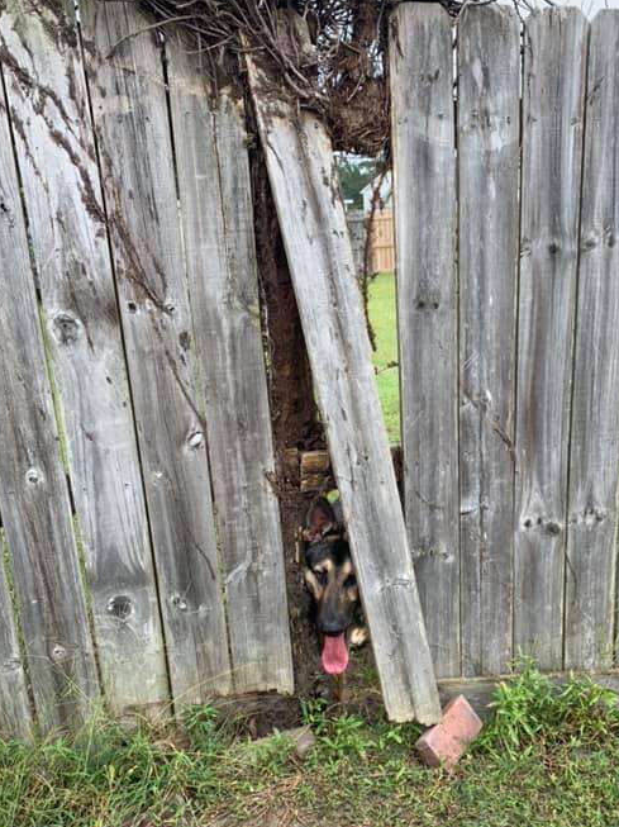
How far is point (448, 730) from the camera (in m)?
3.088
